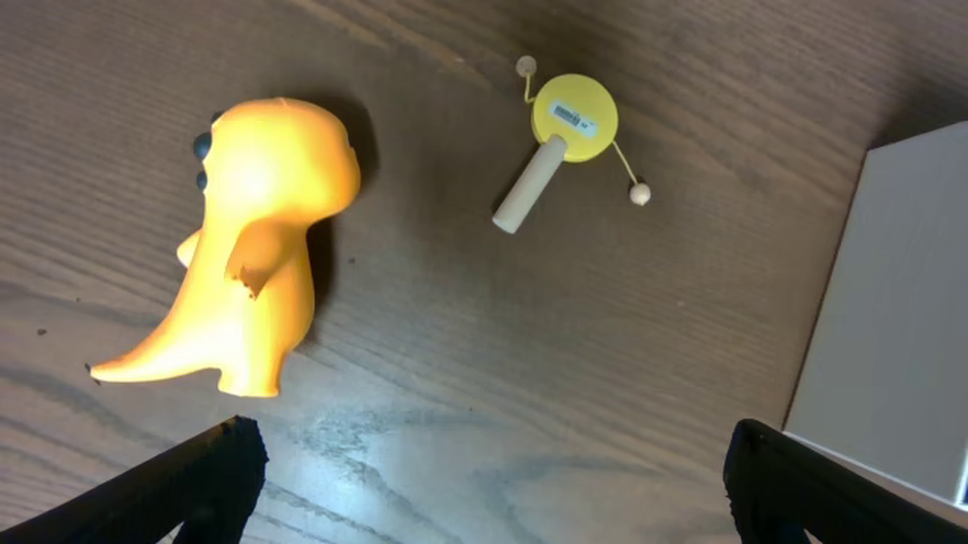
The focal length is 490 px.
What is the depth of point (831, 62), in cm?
30.6
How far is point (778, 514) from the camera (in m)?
0.080
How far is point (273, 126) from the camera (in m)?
0.214
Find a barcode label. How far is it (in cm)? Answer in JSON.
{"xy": [563, 112], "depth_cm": 27.7}
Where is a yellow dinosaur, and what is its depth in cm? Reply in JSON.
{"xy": [280, 176], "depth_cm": 21.4}
